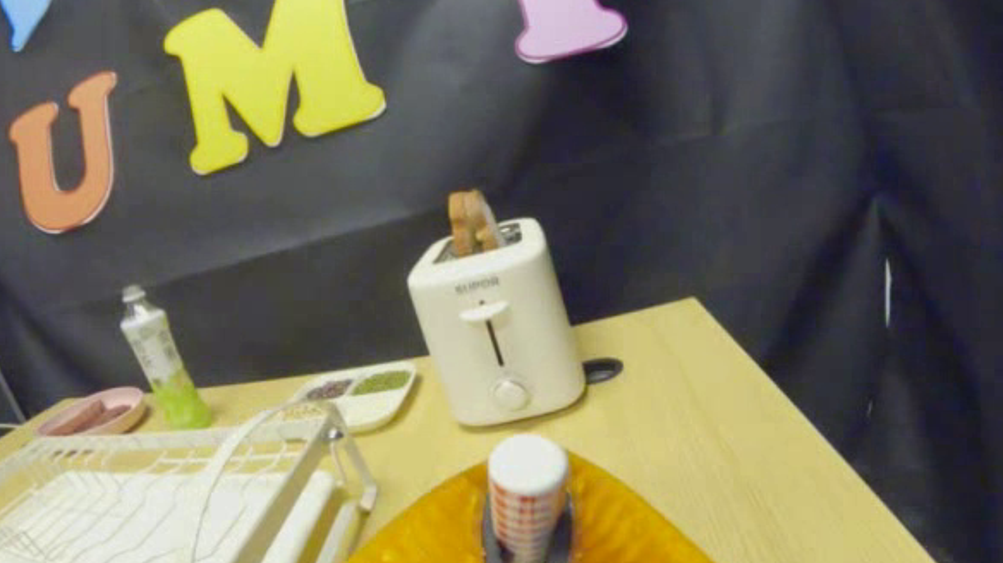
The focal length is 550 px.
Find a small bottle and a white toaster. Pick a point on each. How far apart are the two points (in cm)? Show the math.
Small bottle: pixel (143, 323), depth ≈ 52.7 cm
White toaster: pixel (486, 294), depth ≈ 42.8 cm
Offset in the image plane ≈ 42.4 cm
Depth offset = 52.7 − 42.8 = 9.9 cm
Straight-line distance = √(offset in the image plane² + depth offset²) = √(42.4² + 9.9²) = 43.5 cm
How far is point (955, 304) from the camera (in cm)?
59.3
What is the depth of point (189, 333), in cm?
77.6
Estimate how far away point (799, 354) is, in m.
0.802
